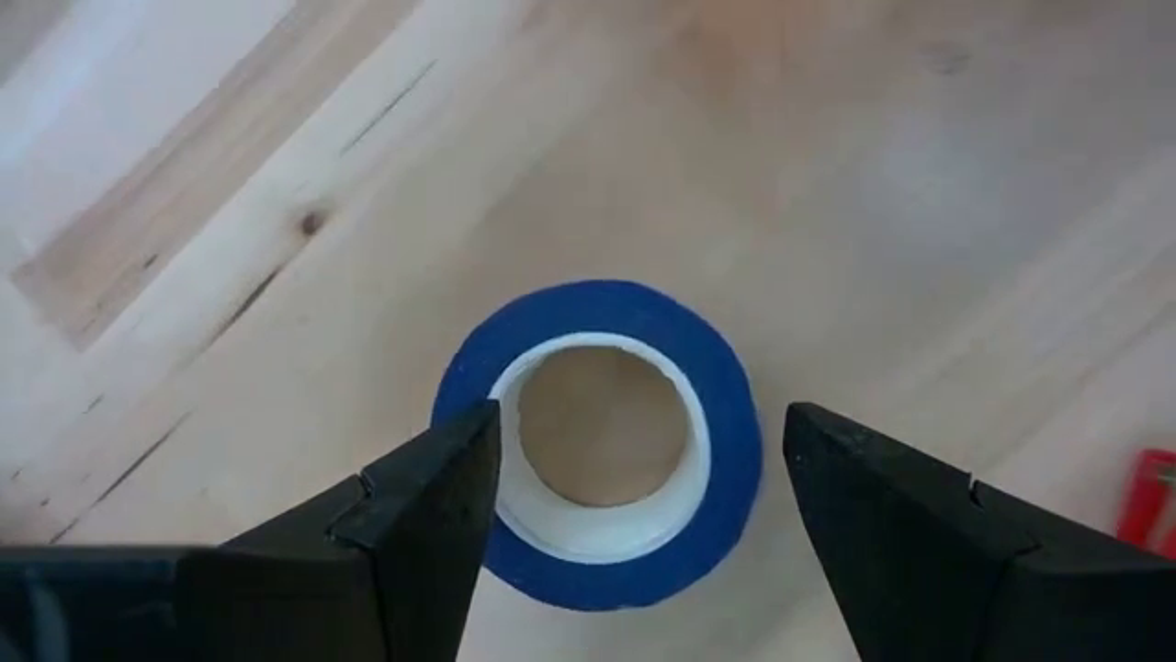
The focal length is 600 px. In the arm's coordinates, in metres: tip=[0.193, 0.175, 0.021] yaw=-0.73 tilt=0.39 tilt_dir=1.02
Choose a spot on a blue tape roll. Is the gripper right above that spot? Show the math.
Blue tape roll: pixel (594, 306)
Going straight down, the gripper lands at: (646, 428)
Gap right in the image ≈ -0.009 m
Gap up in the image ≈ 0.025 m
Image right, in the arm's axes = (cos(yaw), sin(yaw)) = (cos(-0.73), sin(-0.73)) = (0.745, -0.667)
Image up, in the arm's axes = (-sin(yaw), cos(yaw)) = (0.667, 0.745)
Move = gap right · image right + gap up · image up = -0.009 · (0.745, -0.667) + 0.025 · (0.667, 0.745) = (0.010, 0.025) m
Goal = tip + move = (0.193, 0.175) + (0.010, 0.025) = (0.203, 0.200) m
Distance to move = √(0.010² + 0.025²) = 0.027 m
Lined up (within 0.02 m)? 0.027 ≥ 0.02, so no
